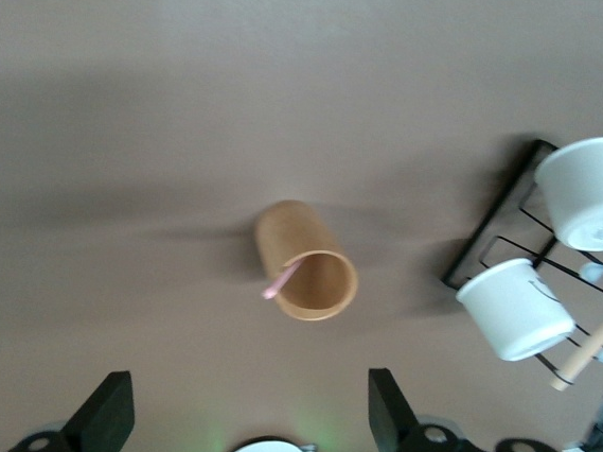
fingertip distance (the pink chopstick at pixel (x=283, y=280)) = 0.21 m
